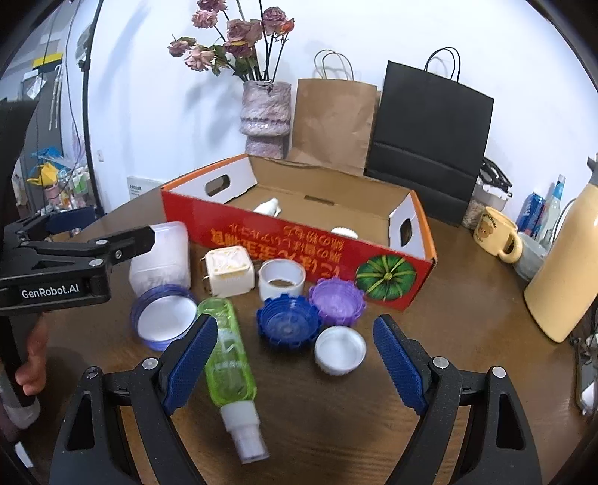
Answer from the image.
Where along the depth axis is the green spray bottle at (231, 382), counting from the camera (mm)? I'd estimate 125 mm.
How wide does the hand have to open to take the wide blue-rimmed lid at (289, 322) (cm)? Best guess: 5.2 cm.
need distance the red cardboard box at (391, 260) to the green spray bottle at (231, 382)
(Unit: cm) Approximately 16.3 cm.
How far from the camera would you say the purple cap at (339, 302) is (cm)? It's roughly 20.3 cm from the lens.
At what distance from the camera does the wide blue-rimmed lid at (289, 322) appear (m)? About 0.191 m from the camera.
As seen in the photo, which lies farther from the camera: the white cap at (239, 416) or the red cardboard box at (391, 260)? The red cardboard box.
